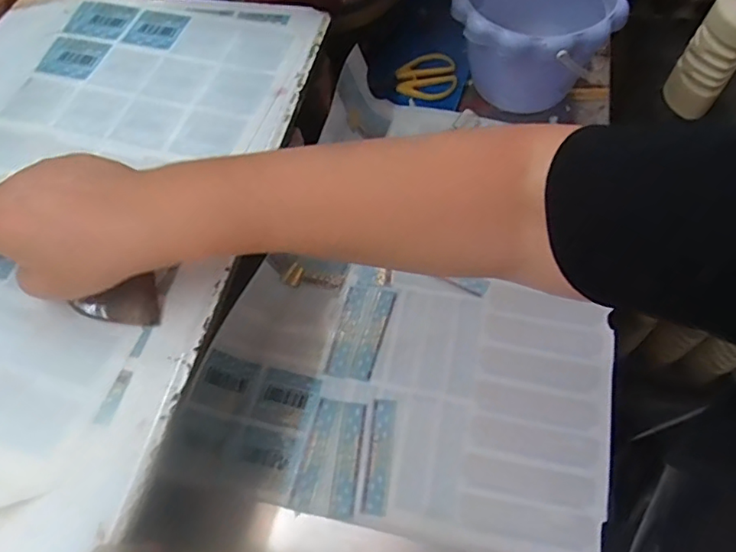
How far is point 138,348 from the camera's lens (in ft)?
1.125

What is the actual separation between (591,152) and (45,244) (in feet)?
0.997

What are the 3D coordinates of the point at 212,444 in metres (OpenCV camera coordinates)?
(-0.120, 0.131, 0.432)

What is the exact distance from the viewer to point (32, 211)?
304 mm

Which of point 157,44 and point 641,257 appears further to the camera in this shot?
point 157,44

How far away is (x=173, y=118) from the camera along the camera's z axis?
0.427 meters

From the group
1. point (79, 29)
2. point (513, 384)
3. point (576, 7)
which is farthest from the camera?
point (576, 7)

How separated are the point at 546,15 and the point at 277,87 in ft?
1.068

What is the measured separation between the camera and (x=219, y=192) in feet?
0.963

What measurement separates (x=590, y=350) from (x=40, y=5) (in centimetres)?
58.0

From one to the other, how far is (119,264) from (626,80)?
1.026 meters

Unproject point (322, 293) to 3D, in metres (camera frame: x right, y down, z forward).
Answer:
(-0.040, 0.016, 0.494)

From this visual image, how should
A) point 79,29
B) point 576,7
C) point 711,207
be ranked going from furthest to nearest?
point 576,7, point 79,29, point 711,207

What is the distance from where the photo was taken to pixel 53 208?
302 millimetres

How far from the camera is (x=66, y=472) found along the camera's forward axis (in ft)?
1.037

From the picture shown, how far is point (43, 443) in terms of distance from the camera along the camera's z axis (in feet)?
1.066

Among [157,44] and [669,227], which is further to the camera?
[157,44]

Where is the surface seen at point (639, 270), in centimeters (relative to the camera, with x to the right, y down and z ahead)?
(18.0, -0.4, 35.5)

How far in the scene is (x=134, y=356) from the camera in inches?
13.40

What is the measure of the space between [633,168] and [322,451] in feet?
0.979

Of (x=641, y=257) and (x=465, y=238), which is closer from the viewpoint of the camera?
(x=465, y=238)

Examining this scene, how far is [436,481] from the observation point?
411 millimetres

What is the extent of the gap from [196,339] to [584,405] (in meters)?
0.295
